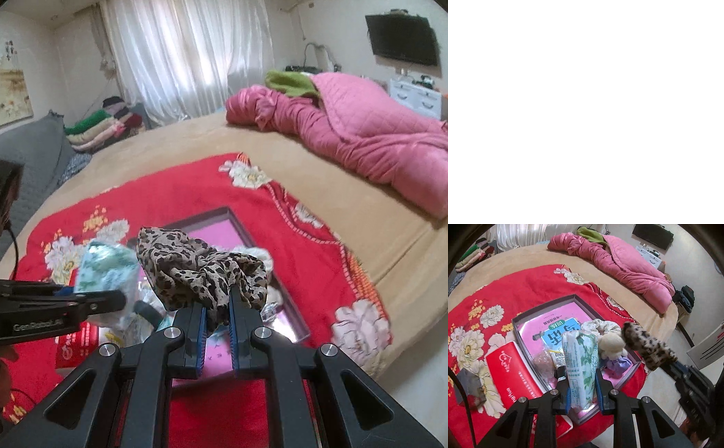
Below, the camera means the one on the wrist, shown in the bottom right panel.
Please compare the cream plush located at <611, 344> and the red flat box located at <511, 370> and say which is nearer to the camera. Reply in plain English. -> Of the cream plush located at <611, 344> and the red flat box located at <511, 370>, the shallower in depth is the red flat box.
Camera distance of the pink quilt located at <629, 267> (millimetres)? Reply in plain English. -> The z-distance from the camera to the pink quilt located at <629, 267> is 502 mm.
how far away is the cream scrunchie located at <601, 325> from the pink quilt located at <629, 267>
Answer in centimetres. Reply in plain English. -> The Euclidean distance from the pink quilt located at <629, 267> to the cream scrunchie located at <601, 325> measures 56.3 cm.
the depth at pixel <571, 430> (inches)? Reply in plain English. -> The distance between the lens and pixel <571, 430> is 6.7 in.
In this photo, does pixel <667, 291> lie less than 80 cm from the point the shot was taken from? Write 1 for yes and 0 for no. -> 1
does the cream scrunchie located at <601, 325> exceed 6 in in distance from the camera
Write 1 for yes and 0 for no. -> 1
